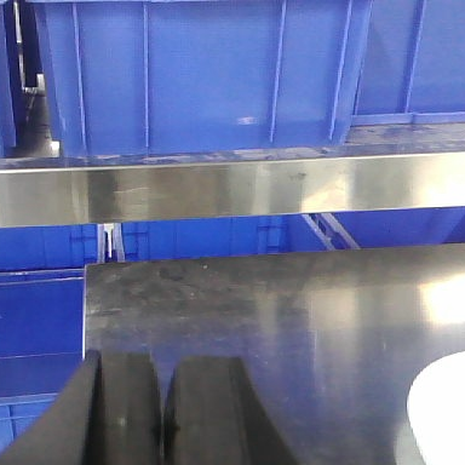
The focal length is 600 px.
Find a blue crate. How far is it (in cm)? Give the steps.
Pixel: (149, 75)
Endpoints: (46, 78), (356, 78)
Span in the image = 356 - 46 = 310 px
Actual span ~ 31.7 cm
Distance = focal length * actual span / span in the image = 600 * 31.7 / 310 = 61.4 cm
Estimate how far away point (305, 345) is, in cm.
49.0
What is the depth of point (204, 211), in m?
0.601
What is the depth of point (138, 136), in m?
0.629
